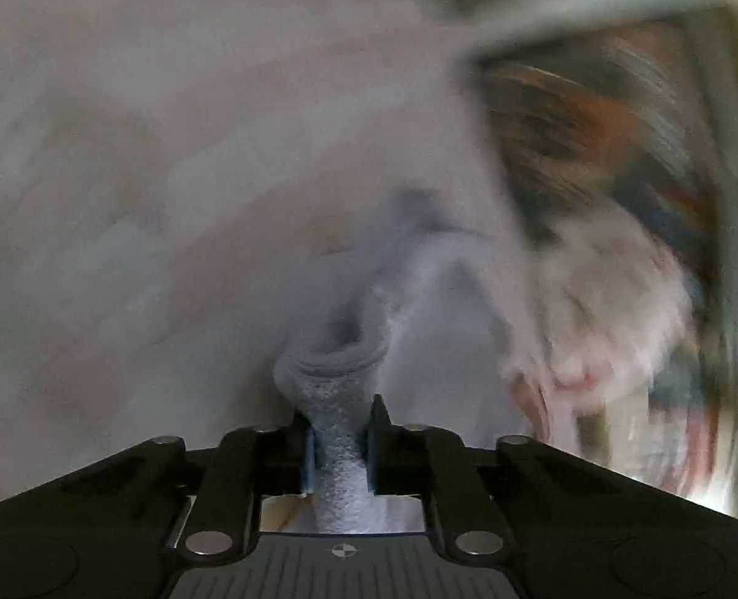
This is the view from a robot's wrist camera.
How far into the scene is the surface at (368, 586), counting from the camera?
around 0.052 m
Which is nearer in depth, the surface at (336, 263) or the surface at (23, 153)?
the surface at (23, 153)
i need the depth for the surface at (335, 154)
around 0.222 m
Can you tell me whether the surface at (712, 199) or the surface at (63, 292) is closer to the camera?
the surface at (63, 292)
